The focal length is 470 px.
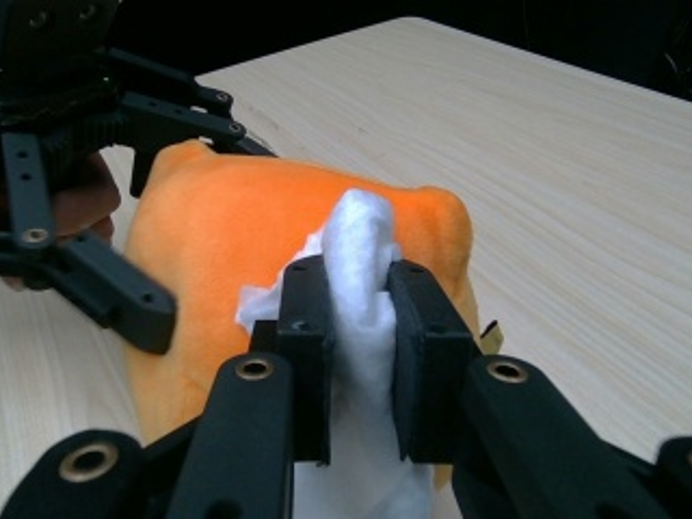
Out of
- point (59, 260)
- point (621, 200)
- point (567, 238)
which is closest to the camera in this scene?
point (59, 260)

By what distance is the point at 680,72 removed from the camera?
4.810 feet

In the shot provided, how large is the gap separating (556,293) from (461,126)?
0.650 feet

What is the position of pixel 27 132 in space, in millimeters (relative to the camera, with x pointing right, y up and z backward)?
(-108, 43, -150)

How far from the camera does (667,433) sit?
8.43 inches

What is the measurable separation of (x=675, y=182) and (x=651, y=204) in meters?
0.036

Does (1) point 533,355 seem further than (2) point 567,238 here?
No

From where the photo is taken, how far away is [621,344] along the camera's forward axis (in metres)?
0.248

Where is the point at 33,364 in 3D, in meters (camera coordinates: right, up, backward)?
(-0.168, -0.057, -0.238)

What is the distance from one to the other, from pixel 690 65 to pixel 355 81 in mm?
1425

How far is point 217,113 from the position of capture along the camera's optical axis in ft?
0.700

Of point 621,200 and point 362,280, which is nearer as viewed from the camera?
point 362,280

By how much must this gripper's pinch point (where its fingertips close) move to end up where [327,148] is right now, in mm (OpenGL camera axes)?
(-15, 101, -285)

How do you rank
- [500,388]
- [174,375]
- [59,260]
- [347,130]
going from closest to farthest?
[500,388] < [174,375] < [59,260] < [347,130]

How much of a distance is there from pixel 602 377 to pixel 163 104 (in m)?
0.236

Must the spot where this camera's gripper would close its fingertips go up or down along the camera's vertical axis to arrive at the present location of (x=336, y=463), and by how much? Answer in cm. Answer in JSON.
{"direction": "down", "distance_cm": 3.2}

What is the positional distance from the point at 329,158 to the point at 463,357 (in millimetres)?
326

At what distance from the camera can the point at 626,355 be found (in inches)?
9.58

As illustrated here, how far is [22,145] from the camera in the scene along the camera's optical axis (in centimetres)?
14.6

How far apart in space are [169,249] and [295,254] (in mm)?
43

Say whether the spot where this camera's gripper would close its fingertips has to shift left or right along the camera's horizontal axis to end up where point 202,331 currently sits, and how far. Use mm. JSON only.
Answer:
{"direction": "left", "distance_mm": 31}

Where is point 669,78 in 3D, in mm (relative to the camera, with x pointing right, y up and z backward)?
(960, 540, -1479)

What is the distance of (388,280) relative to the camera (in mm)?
98

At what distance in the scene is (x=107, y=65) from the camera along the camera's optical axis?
0.185m

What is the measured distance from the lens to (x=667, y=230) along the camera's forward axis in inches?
12.34

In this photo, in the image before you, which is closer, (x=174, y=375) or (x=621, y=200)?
(x=174, y=375)

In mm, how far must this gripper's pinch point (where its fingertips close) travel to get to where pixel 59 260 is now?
87
